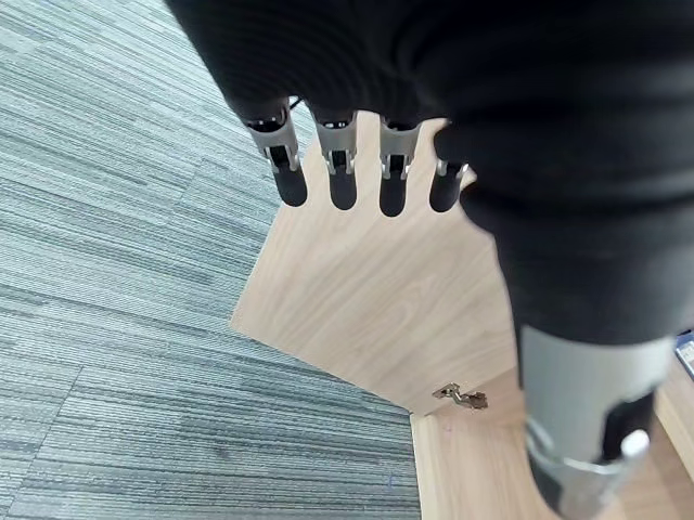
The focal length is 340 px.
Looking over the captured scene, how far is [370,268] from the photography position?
375 mm

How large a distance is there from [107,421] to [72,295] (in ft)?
0.620

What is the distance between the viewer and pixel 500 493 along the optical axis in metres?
0.548

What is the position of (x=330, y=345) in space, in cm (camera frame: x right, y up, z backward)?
(-3.4, -9.5, -48.7)

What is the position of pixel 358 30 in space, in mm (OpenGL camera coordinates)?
(1, 44, -60)

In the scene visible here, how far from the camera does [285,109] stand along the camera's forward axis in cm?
10.9

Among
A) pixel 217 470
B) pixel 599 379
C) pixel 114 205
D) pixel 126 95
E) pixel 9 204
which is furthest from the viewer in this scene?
pixel 126 95

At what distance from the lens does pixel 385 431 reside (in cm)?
57.3

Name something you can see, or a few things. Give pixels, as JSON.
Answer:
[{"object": "light brown wooden cabinet panel", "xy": [378, 303]}, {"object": "small metal hinge", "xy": [460, 398]}]

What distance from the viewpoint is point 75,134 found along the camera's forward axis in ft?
2.132

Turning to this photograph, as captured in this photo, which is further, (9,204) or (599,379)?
(9,204)

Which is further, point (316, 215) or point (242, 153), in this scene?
point (242, 153)

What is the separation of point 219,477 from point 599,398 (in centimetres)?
46.9

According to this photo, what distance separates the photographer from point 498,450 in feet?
1.978

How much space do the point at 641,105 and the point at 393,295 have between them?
35.6 centimetres

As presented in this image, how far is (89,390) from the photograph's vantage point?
409 mm

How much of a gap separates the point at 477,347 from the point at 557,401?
0.386 metres

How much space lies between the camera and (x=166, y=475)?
395 mm
